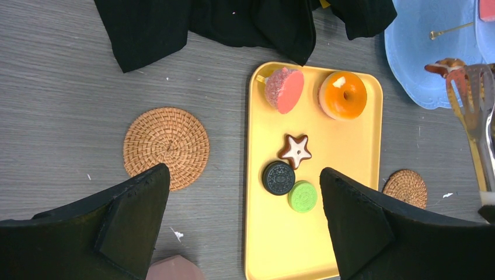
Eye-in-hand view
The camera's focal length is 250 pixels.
1. Does the left half of the photo contain more or less of the woven coaster at pixel [166, 136] than the right half?
1. more
2. less
1
2. Rejecting the object shown lower in the frame, which of the star cookie or the pink sweet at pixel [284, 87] would be chosen?
1. the star cookie
2. the pink sweet
2
